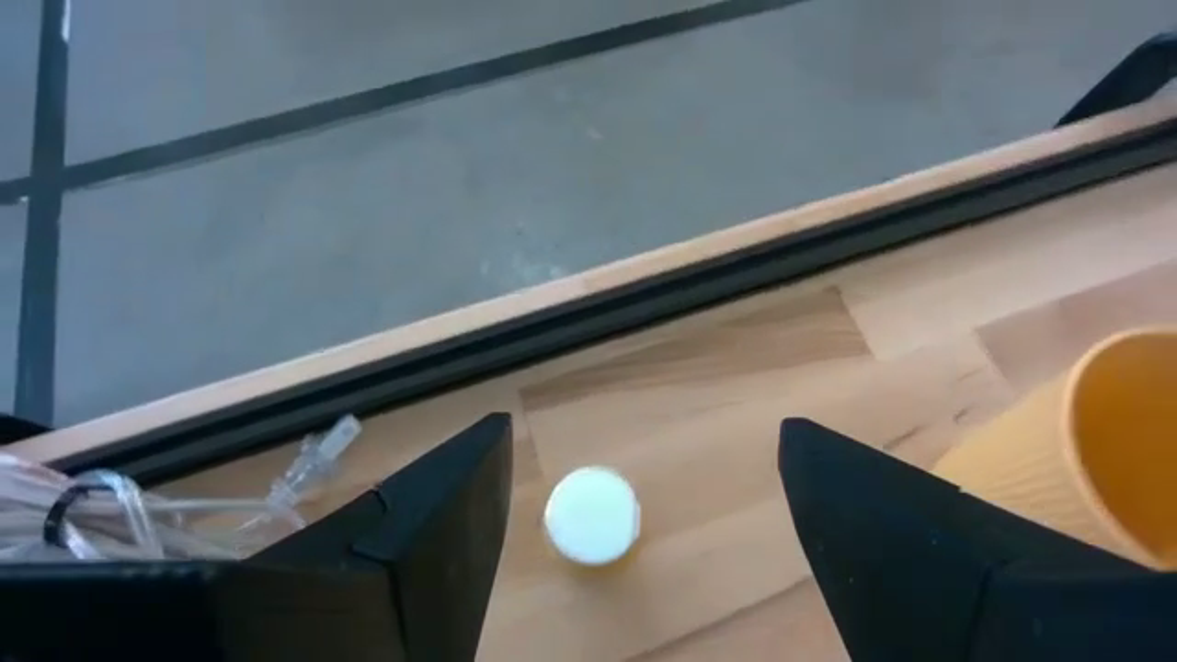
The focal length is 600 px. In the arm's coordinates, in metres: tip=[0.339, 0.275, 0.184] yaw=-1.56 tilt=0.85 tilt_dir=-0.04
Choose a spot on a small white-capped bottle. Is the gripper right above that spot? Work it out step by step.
Small white-capped bottle: pixel (593, 515)
Where the gripper would land: (618, 517)
Gap right in the picture ≈ -0.008 m
Gap up in the picture ≈ 0.001 m
Picture right, in the arm's axes = (cos(yaw), sin(yaw)) = (cos(-1.56), sin(-1.56)) = (0.011, -1.000)
Picture up, in the arm's axes = (-sin(yaw), cos(yaw)) = (1.000, 0.011)
Move = gap right × picture right + gap up × picture up = -0.008 × (0.011, -1.000) + 0.001 × (1.000, 0.011) = (0.001, 0.008) m
New position = tip + move = (0.339, 0.275) + (0.001, 0.008) = (0.340, 0.283) m
Distance to move = √(0.001² + 0.008²) = 0.008 m
Lined up (within 0.02 m)? 0.008 < 0.02, so yes
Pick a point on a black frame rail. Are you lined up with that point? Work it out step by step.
Black frame rail: pixel (607, 313)
Where the gripper would land: (618, 517)
Gap right in the picture ≈ 0.003 m
Gap up in the picture ≈ 0.111 m
Picture right, in the arm's axes = (cos(yaw), sin(yaw)) = (cos(-1.56), sin(-1.56)) = (0.011, -1.000)
Picture up, in the arm's axes = (-sin(yaw), cos(yaw)) = (1.000, 0.011)
Move = gap right × picture right + gap up × picture up = 0.003 × (0.011, -1.000) + 0.111 × (1.000, 0.011) = (0.111, -0.002) m
New position = tip + move = (0.339, 0.275) + (0.111, -0.002) = (0.450, 0.273) m
Distance to move = √(0.111² + (-0.002)²) = 0.111 m
Lined up (within 0.02 m)? 0.111 ≥ 0.02, so no
